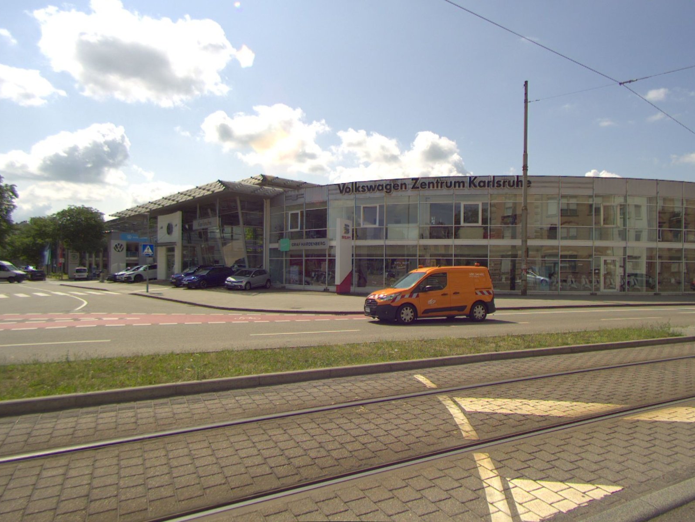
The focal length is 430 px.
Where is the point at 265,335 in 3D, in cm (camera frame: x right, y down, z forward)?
(-193, 167, 999)

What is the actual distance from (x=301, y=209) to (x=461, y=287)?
904 inches

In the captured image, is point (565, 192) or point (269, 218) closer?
point (565, 192)

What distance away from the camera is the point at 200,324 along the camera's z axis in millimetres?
11989

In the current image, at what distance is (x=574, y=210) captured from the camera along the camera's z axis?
106 ft

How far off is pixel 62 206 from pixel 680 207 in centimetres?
7491

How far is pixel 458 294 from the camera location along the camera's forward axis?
45.5 ft

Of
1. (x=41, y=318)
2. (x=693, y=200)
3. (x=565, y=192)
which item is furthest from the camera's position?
(x=693, y=200)

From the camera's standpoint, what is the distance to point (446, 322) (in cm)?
1287

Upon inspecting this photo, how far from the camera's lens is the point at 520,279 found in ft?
84.4

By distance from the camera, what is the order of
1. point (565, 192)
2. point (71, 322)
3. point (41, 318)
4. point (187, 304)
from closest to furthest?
point (71, 322), point (41, 318), point (187, 304), point (565, 192)

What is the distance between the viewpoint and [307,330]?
10.8m

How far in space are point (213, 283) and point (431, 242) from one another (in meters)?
16.1

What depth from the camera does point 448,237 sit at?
2730 cm

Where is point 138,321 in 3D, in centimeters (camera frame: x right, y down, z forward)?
(-601, 166, 1222)

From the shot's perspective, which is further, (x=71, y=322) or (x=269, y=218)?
(x=269, y=218)

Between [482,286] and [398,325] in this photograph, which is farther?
[482,286]

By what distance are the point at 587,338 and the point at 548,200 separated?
2063 cm

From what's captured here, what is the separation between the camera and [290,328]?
11562 mm

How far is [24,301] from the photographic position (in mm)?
19296

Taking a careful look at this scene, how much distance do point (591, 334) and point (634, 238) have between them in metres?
22.4

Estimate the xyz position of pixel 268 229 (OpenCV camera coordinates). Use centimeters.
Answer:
(-640, -244, 3453)

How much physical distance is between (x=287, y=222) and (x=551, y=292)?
18819mm
